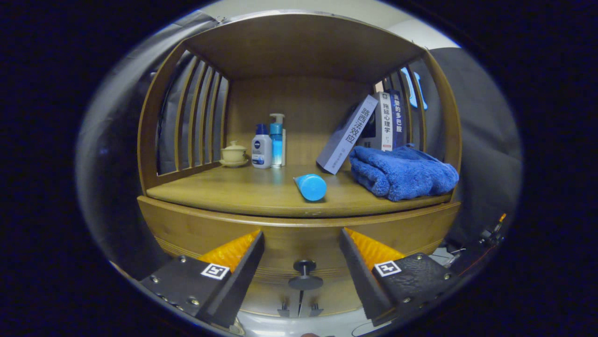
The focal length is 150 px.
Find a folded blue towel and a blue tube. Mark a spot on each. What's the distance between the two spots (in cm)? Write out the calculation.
Folded blue towel: pixel (402, 173), depth: about 17.1 cm
Blue tube: pixel (310, 187), depth: about 17.6 cm
Offset in the image plane: about 12.2 cm
Depth offset = 17.6 - 17.1 = 0.5 cm
Total distance = sqrt(offset in the image plane^2 + depth offset^2) = sqrt(12.2^2 + 0.5^2) = 12.2 cm
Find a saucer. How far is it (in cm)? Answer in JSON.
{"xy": [234, 164], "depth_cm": 41.5}
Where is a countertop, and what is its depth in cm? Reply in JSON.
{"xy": [242, 192], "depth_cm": 20.9}
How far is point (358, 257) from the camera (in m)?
0.088
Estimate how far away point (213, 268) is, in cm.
6.3
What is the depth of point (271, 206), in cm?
16.8
